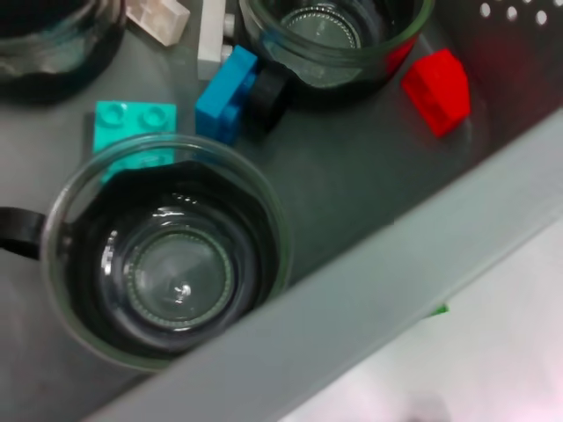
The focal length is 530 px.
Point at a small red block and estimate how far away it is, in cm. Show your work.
Position in the image: (436, 85)
Opposite edges: (421, 59), (461, 119)
Apparent span = sqrt((461 - 421)^2 + (119 - 59)^2) = 72 px
True span ≈ 3.2 cm
Distance from the camera = focal length * true span / apparent span = 530 * 3.2 / 72 = 23.6 cm
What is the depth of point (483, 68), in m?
0.23
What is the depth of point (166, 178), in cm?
19.0
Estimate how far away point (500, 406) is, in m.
0.21
